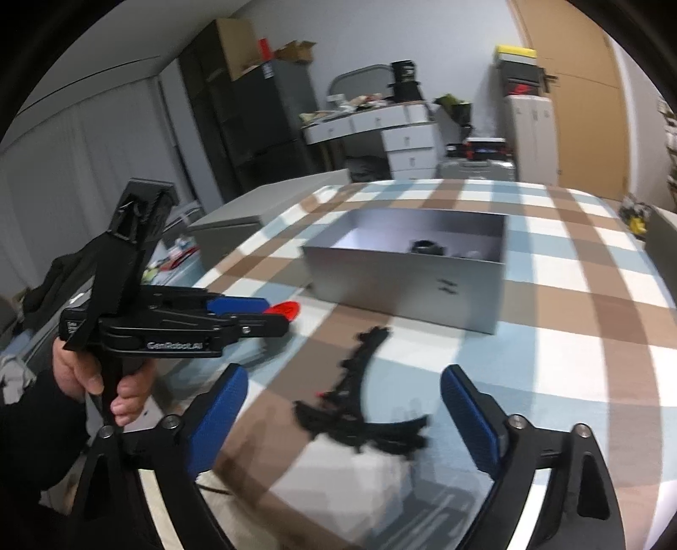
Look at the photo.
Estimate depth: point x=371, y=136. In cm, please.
190.4 centimeters
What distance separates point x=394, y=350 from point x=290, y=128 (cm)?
206.5 centimeters
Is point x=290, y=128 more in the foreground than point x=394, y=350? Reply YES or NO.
NO
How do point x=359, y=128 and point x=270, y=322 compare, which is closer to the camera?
Point x=270, y=322
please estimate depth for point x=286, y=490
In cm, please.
12.0 centimeters
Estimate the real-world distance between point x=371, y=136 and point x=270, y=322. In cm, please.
219.7 centimeters
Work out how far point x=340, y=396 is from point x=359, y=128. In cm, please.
182.8 centimeters
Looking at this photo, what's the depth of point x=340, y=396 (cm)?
15.2 centimeters
